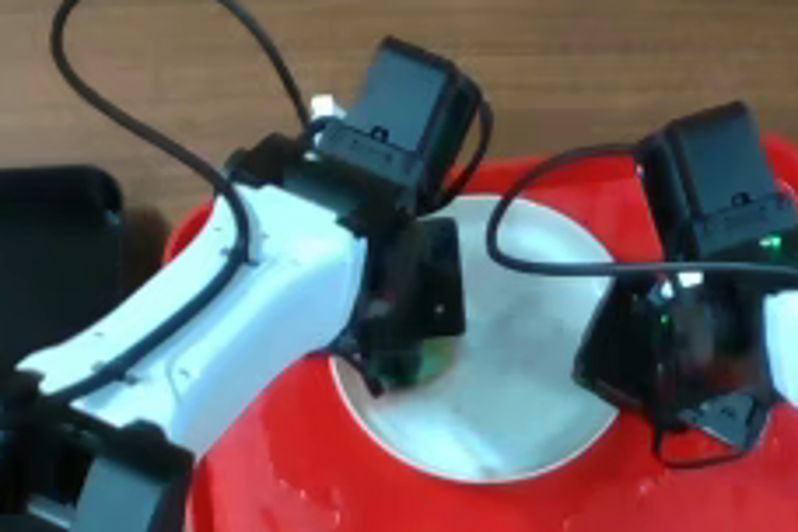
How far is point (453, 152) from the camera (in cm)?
77.0
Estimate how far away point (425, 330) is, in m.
0.856
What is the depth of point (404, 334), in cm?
85.7
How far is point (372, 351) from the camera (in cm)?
86.6
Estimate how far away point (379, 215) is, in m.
0.665
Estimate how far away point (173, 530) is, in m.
0.525
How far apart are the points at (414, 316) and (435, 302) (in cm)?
1.3
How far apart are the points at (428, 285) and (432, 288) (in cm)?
0.3
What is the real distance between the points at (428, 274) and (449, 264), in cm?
1.3
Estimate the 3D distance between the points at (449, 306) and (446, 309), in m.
0.003
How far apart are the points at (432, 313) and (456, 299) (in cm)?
1.5
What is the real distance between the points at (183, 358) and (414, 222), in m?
0.176
